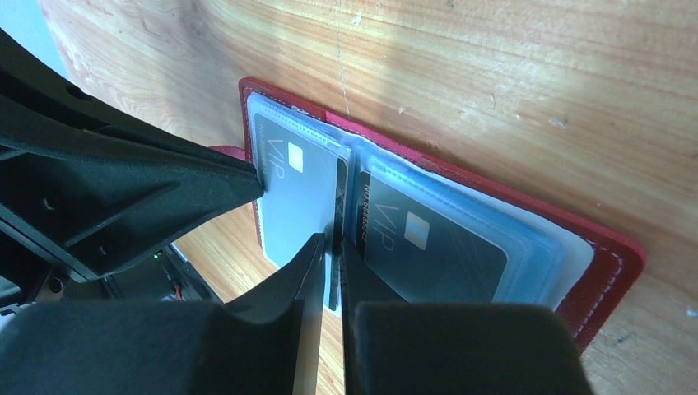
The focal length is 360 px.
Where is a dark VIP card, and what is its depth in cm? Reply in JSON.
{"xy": [435, 261], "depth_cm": 11.1}
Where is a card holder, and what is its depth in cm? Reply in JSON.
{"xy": [589, 285], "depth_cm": 8.5}
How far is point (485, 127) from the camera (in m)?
0.092
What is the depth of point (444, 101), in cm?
9.8
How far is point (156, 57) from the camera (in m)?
0.231
